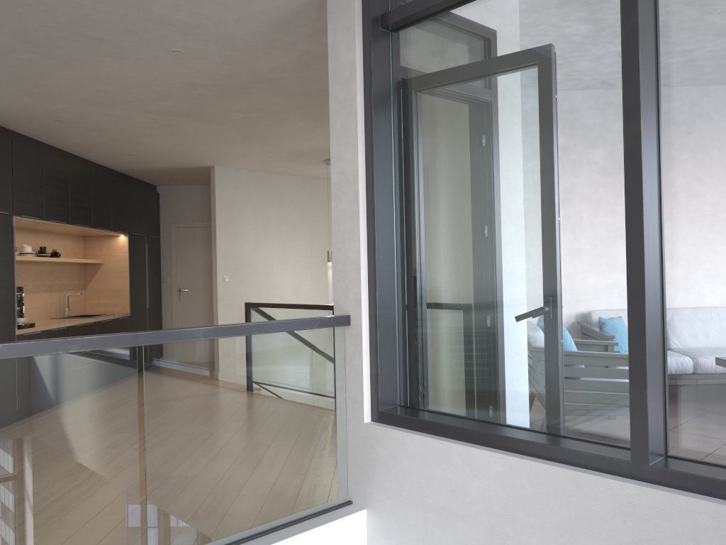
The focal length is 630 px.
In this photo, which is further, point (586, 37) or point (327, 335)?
point (327, 335)

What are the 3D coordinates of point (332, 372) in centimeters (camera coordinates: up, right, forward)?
(-46, -14, 293)

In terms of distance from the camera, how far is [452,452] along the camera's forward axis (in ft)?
8.37

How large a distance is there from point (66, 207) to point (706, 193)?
6.38 metres

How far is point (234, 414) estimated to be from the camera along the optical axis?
257 cm

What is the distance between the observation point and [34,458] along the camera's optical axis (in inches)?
80.9

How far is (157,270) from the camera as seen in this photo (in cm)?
942

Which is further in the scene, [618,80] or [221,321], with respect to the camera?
[221,321]

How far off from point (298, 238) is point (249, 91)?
4.15 metres

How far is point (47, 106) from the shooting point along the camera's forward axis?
16.7ft

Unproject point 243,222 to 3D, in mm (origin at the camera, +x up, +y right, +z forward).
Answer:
(653, -1562, 8218)

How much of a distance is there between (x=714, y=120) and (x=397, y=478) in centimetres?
187

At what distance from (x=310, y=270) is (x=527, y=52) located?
6701mm

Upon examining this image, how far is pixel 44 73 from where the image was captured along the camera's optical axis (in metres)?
4.26

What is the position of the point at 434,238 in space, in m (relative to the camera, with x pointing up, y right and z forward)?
(0.15, 0.32, 2.83)

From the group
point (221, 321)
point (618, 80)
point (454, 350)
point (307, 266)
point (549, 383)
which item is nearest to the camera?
point (618, 80)

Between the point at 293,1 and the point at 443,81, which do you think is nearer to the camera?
the point at 443,81

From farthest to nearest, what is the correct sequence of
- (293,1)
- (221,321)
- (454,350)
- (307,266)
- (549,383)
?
(307,266) > (221,321) > (293,1) > (454,350) > (549,383)

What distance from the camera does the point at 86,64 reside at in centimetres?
411

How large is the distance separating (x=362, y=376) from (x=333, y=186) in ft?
3.02

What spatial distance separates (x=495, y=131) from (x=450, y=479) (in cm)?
143

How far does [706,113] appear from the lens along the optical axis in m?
2.00

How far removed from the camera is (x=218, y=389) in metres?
2.52
